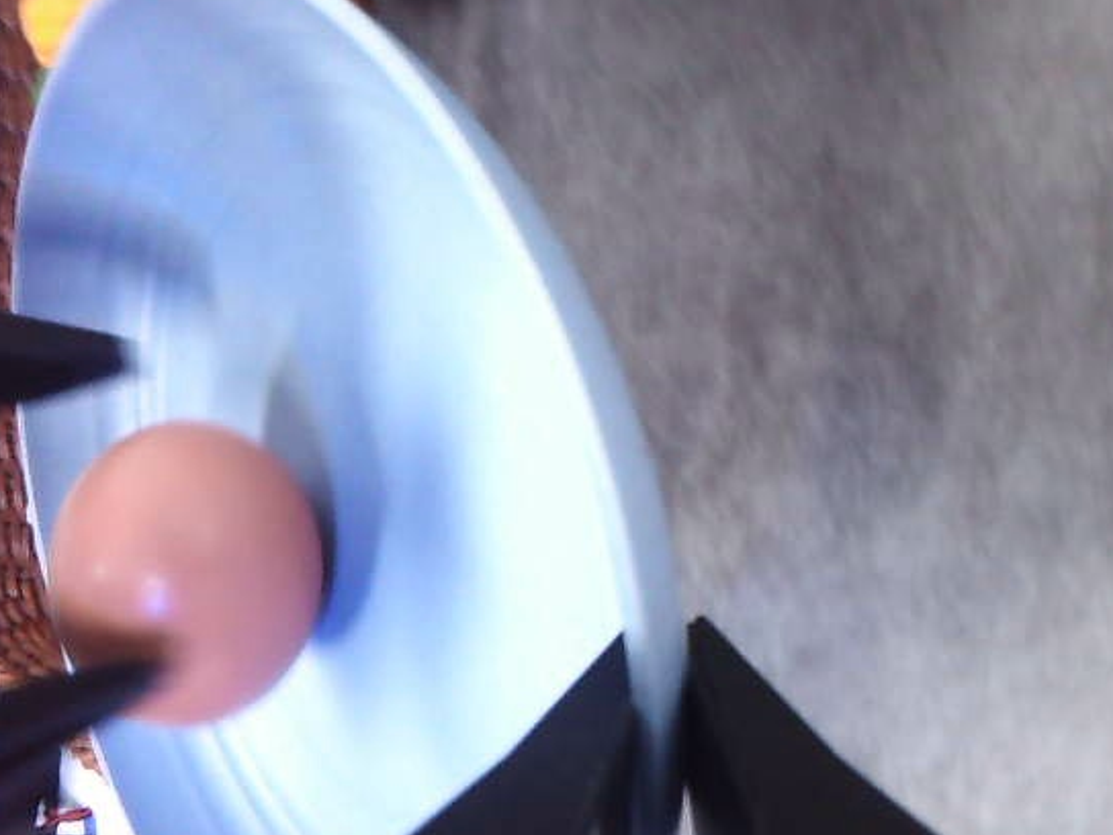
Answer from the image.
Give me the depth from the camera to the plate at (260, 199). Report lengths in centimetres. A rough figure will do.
17 cm
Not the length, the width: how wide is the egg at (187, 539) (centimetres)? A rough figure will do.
5 cm
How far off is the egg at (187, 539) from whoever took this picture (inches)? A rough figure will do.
6 in
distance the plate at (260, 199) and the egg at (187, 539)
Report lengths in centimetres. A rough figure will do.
6 cm
